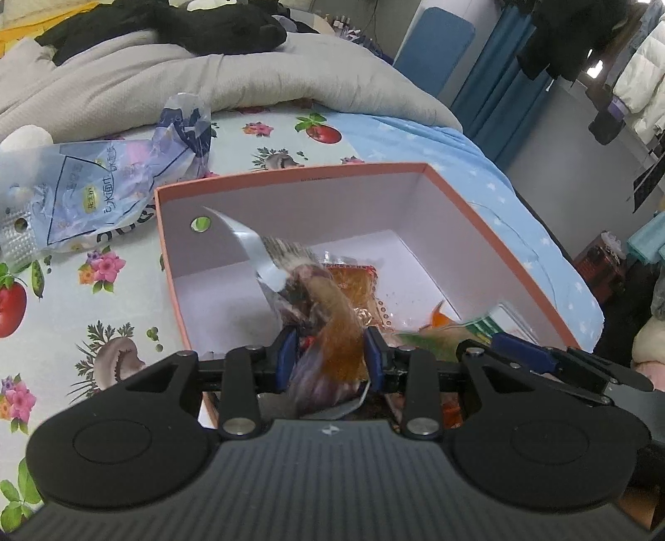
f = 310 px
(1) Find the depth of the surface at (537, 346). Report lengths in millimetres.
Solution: About 193mm from the camera.
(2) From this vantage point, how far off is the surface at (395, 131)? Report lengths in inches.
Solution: It's about 25.5in away.
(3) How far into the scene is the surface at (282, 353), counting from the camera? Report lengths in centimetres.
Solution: The depth is 10.7cm.
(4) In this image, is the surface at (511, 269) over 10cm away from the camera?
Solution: Yep
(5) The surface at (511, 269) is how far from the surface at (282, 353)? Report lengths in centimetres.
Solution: Close to 27.4cm.
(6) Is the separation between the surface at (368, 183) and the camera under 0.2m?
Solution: Nope
